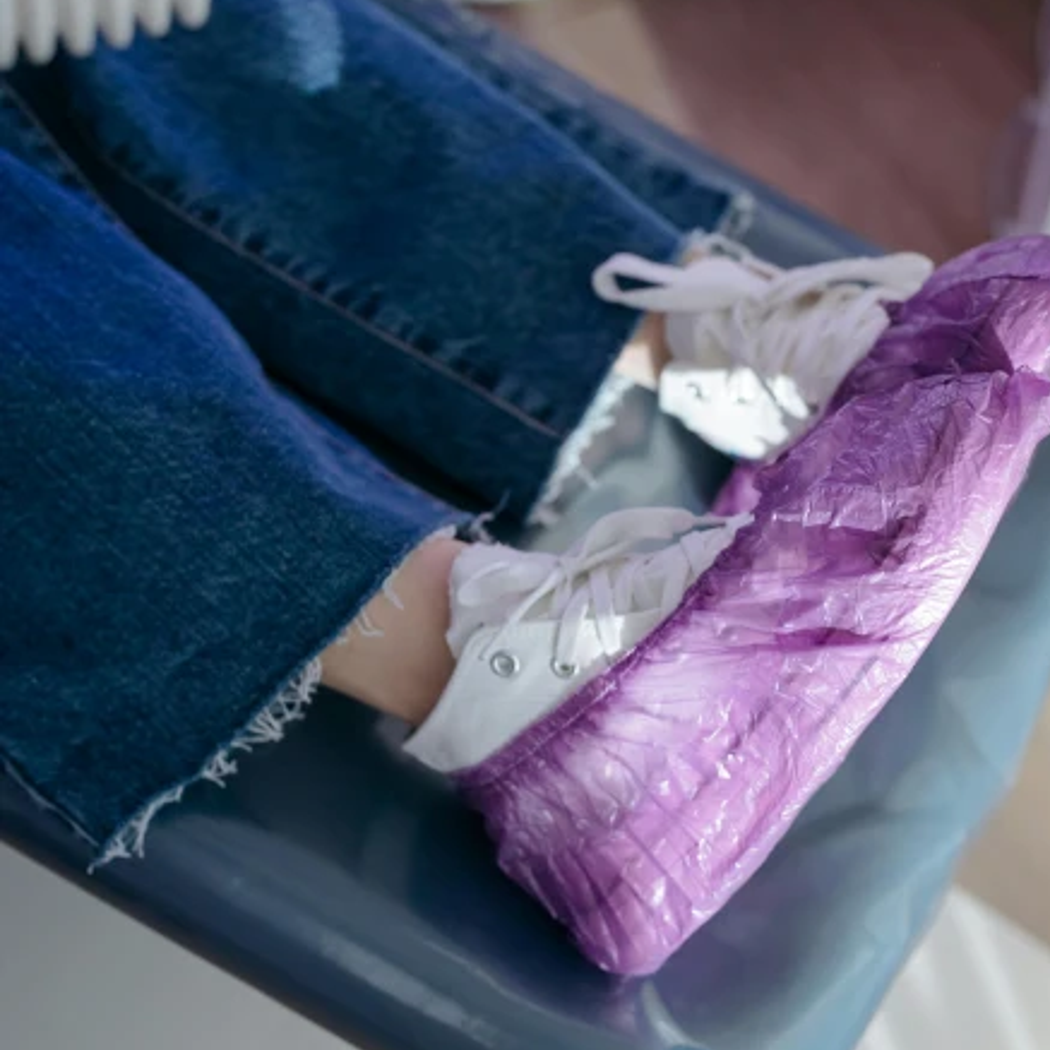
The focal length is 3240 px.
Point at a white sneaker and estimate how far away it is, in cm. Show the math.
Location: (760, 335)
Endpoints: (597, 294), (931, 272)
Size in pixels = √((931 - 597)² + (294 - 272)²) = 335 px
Actual size ≈ 12.5 cm
Distance from the camera = focal length · actual size / size in pixels = 3240 · 12.5 / 335 = 120.9 cm
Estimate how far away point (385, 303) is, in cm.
120.7
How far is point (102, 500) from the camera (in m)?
1.068
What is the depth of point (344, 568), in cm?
107.7
